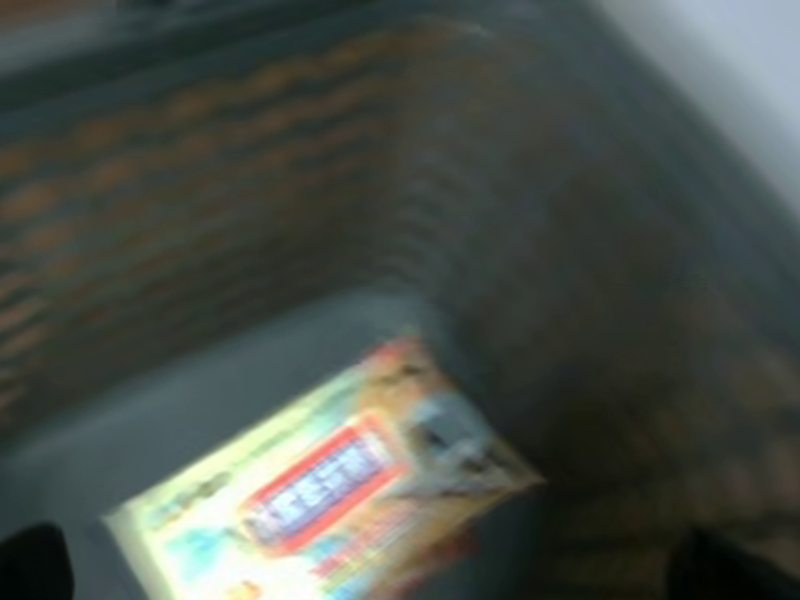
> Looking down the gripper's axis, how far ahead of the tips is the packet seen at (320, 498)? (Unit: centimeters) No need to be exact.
Something like 21 cm.
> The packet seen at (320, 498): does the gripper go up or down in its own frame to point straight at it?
Move the gripper down.
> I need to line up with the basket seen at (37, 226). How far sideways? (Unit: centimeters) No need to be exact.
Something like 13 cm left.
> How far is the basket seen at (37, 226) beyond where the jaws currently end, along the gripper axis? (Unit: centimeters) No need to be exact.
Around 16 cm forward.
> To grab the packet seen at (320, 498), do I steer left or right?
Looks like left.
